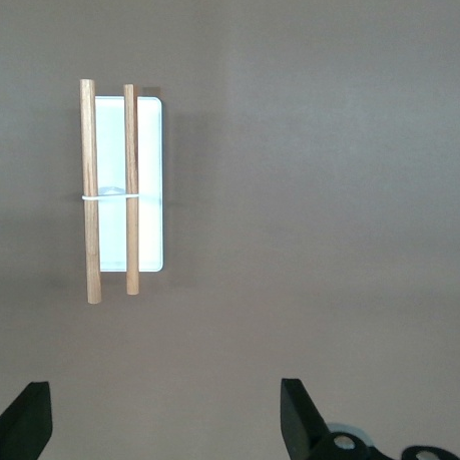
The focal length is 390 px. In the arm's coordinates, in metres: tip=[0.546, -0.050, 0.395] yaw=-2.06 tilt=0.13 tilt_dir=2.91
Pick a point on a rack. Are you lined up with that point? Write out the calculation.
Rack: pixel (150, 176)
Going straight down, the gripper lands at: (176, 226)
Offset right in the image: about -0.033 m
Offset up in the image: about 0.070 m
Image right, in the arm's axes = (cos(yaw), sin(yaw)) = (cos(-2.06), sin(-2.06)) = (-0.470, -0.883)
Image up, in the arm's axes = (-sin(yaw), cos(yaw)) = (0.883, -0.470)
Move = offset right * image right + offset up * image up = -0.033 * (-0.470, -0.883) + 0.070 * (0.883, -0.470) = (0.077, -0.004) m
Target = tip + move = (0.546, -0.050) + (0.077, -0.004) = (0.623, -0.054) m
Distance to move = sqrt(0.077^2 + (-0.004)^2) = 0.077 m
Lined up (within 0.02 m)? 0.077 >= 0.02, so no
